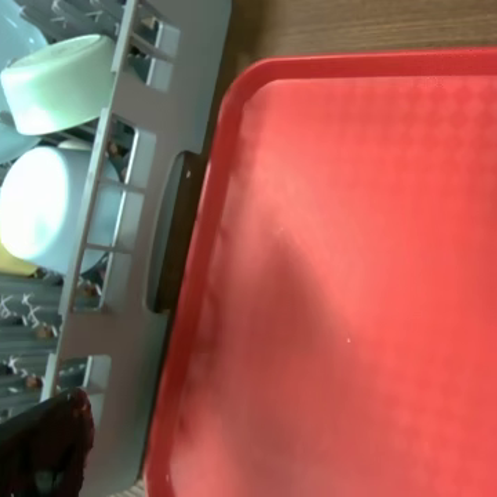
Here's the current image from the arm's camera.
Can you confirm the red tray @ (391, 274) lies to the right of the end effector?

yes

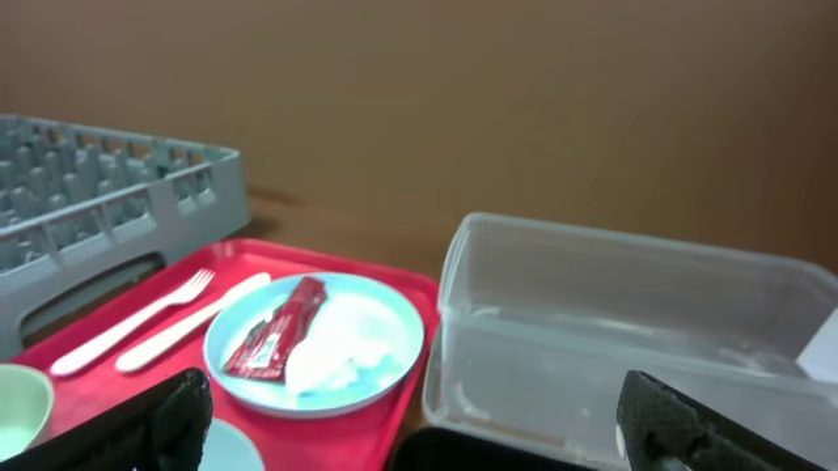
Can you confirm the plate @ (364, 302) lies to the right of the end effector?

no

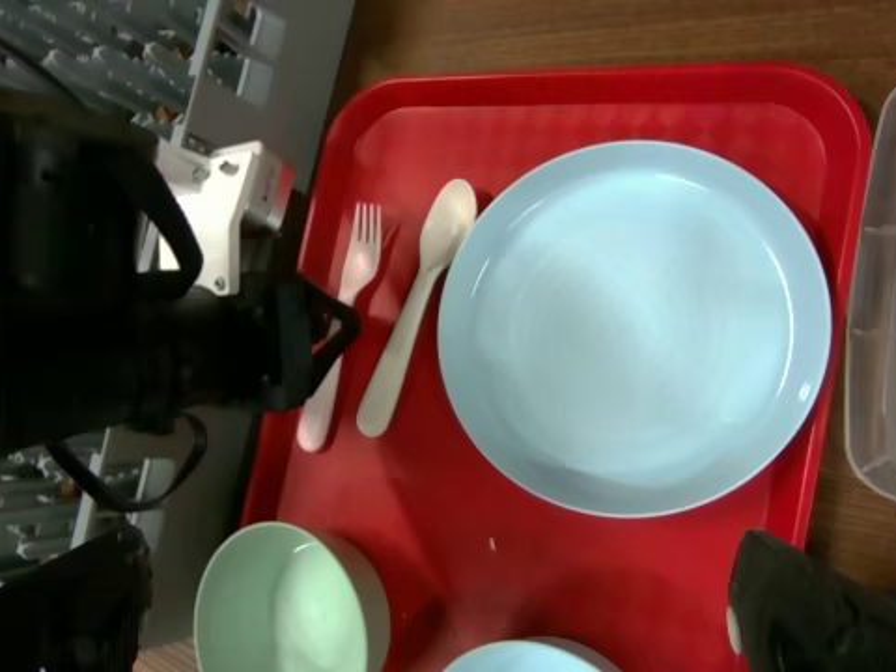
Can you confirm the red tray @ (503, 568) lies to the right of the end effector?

yes

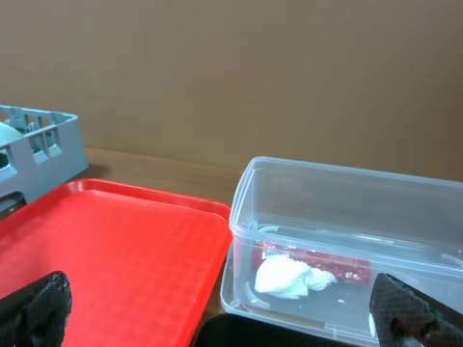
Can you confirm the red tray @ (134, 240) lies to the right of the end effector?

no

